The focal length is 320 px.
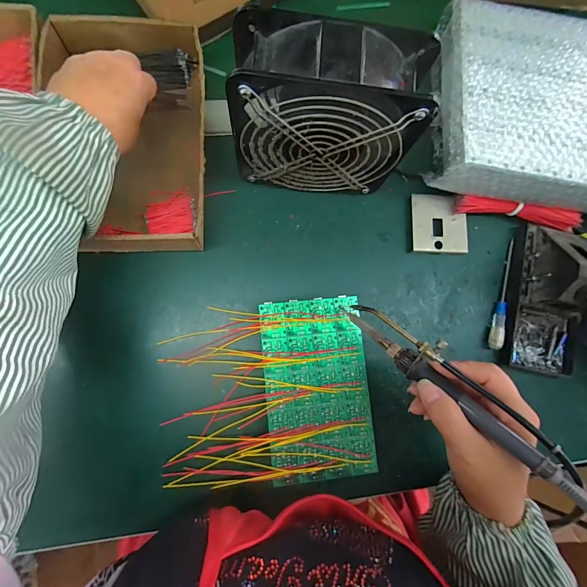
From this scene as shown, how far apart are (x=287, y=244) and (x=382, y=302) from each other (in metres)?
0.121

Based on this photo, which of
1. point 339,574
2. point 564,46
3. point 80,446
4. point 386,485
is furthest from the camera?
point 564,46

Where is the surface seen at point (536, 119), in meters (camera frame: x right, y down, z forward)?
(0.245, -0.175, 0.320)

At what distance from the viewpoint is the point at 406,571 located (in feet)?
0.754

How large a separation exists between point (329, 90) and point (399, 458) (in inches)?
13.29

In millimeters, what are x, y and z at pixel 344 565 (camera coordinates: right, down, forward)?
(36, 192, 225)

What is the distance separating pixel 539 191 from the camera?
319 millimetres

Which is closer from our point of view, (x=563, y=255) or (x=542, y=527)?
(x=542, y=527)

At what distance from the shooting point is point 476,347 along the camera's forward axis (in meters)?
0.353

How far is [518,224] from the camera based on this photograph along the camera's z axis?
1.197 ft

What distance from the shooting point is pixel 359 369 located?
0.321 metres

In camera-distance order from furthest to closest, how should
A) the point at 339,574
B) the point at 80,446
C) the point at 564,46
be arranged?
the point at 564,46, the point at 80,446, the point at 339,574

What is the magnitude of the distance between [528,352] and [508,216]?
0.509 ft

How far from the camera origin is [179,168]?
0.345 m

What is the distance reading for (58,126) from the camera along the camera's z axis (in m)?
0.216

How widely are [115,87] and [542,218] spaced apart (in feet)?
1.429

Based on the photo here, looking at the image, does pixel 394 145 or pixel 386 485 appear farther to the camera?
pixel 386 485

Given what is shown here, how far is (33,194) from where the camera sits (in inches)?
8.17

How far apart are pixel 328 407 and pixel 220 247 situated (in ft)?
0.648

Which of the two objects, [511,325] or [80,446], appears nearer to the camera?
[80,446]

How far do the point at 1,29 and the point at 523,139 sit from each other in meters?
0.526

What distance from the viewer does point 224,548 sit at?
218mm

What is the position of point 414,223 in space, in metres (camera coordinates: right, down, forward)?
(0.133, -0.077, 0.349)
